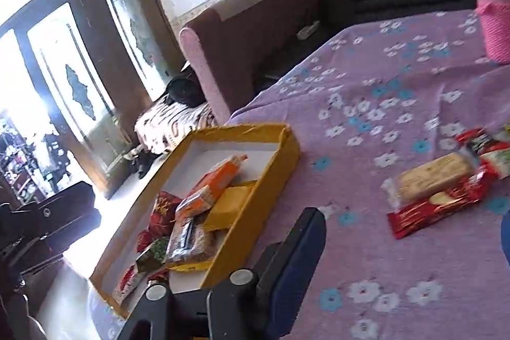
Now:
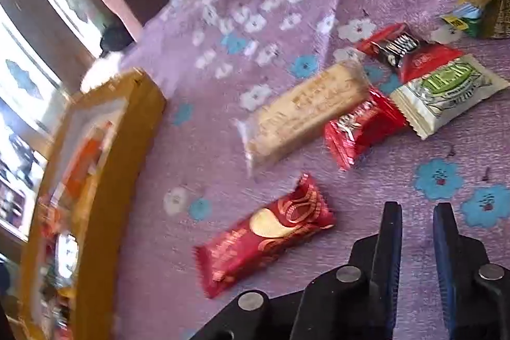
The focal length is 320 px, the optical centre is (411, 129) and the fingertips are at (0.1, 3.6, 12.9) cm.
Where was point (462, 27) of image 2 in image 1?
out of view
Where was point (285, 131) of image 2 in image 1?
[423, 185]
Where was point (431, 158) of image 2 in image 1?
[497, 196]
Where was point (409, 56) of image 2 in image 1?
[485, 146]
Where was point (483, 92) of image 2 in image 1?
out of view
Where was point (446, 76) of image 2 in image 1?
[506, 157]
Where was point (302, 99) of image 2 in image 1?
[433, 169]
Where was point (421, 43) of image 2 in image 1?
[491, 140]
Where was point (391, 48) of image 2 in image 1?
[474, 141]
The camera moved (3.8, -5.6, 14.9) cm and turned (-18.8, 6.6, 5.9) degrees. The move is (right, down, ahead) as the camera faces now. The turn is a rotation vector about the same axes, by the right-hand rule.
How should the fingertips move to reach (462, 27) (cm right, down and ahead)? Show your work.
Match in image 1: out of view, so can't triangulate
Depth ≈ 19.0 cm
Right of the camera ≈ 3.1 cm
Down from the camera ≈ -6.3 cm
Offset = (right, down, depth) − fingertips = (3.1, -6.3, 19.0) − (0.1, 3.6, 12.9) = (3.0, -9.9, 6.1) cm
Is that point where the fingertips would close? no
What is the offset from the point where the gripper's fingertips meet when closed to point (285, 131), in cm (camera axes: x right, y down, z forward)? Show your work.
Match in image 1: (423, 185)
Lens distortion: too large to triangulate
Depth ≈ 17.0 cm
Right of the camera ≈ -7.1 cm
Down from the camera ≈ 0.1 cm
Offset = (right, down, depth) − fingertips = (-7.1, 0.1, 17.0) − (0.1, 3.6, 12.9) = (-7.2, -3.5, 4.1) cm
Is that point where the fingertips would close? no
